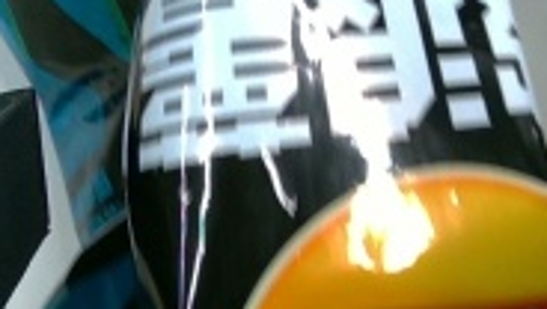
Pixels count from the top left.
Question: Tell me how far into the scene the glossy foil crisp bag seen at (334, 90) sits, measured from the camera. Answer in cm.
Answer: about 7.6 cm

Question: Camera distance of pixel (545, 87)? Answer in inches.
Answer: about 7.4 in

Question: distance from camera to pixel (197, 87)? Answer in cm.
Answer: about 7.5 cm

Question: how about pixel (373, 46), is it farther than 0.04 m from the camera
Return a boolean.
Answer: true

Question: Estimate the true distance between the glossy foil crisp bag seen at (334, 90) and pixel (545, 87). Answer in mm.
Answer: about 134 mm

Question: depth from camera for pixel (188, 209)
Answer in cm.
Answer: about 7.3 cm

